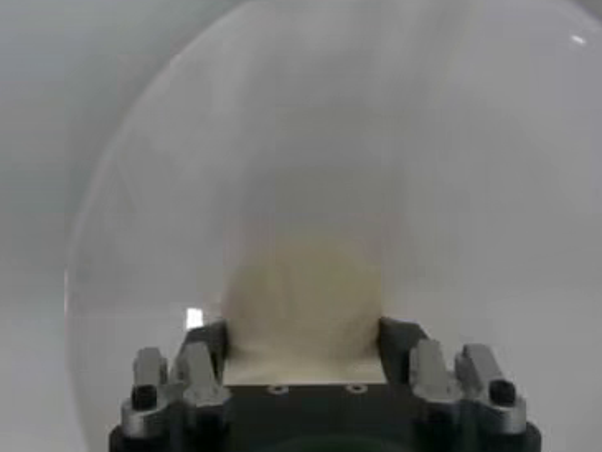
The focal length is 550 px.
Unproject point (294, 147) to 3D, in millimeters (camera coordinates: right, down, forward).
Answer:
(-3, -36, 248)

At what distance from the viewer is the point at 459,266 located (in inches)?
10.74

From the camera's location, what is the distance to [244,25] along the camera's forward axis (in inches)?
9.00

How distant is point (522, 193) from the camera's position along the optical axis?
0.896 feet

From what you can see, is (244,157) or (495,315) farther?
(495,315)

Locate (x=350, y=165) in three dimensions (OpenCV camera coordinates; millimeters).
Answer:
(23, -28, 255)

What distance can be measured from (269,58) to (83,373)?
162 mm

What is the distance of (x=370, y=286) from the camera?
23.6 centimetres

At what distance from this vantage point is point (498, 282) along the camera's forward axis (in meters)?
0.278

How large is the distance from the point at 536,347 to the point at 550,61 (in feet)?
0.466

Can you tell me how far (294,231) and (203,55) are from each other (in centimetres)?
8.8

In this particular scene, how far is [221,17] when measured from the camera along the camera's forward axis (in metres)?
0.245

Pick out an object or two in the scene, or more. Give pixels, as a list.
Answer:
- bun (302,297)

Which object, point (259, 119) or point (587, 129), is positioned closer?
point (259, 119)

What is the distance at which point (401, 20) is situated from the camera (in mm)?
244

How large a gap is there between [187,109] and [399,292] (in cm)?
13.2

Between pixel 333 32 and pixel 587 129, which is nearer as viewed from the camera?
pixel 333 32

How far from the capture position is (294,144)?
248 mm
